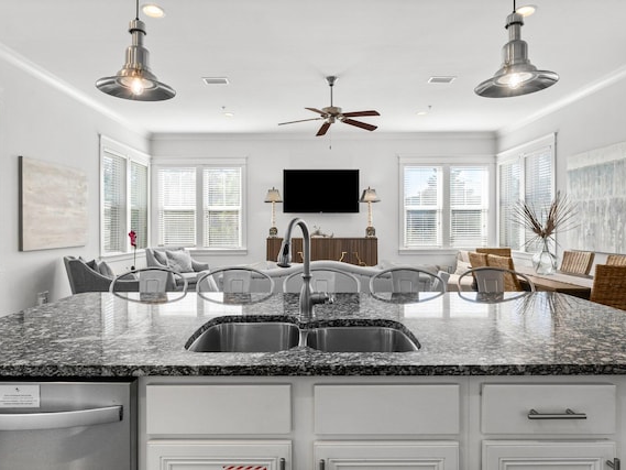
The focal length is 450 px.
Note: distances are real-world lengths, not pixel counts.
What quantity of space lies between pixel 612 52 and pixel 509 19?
2.87 meters

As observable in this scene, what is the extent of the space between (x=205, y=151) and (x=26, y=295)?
4109 millimetres

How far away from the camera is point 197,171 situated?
7.87 m

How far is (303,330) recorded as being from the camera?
160cm

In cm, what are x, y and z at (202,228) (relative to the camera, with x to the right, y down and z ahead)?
(-195, -12, 788)

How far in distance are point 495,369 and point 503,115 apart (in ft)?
20.6

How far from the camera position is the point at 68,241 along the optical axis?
5.07 metres

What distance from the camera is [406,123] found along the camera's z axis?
704 centimetres

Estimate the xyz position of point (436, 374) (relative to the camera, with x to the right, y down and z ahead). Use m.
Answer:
(0.30, 0.34, 1.08)

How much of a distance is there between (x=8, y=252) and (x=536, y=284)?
476 centimetres

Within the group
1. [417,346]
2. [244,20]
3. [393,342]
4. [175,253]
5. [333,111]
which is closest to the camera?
[417,346]

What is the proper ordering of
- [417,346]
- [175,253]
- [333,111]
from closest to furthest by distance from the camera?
[417,346] < [333,111] < [175,253]

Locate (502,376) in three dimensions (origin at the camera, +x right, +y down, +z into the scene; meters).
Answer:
(0.46, 0.34, 1.10)

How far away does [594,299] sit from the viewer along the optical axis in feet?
11.0

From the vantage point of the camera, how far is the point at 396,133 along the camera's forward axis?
7.78 metres

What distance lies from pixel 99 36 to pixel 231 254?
15.1 feet

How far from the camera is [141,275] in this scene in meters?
2.73

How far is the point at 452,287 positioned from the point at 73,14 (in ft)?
15.9

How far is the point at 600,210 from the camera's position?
4.91m

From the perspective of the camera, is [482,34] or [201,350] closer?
[201,350]

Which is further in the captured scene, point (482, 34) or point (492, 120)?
point (492, 120)

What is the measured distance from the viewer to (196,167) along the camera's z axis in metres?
7.87

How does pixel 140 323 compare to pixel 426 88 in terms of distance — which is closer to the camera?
pixel 140 323
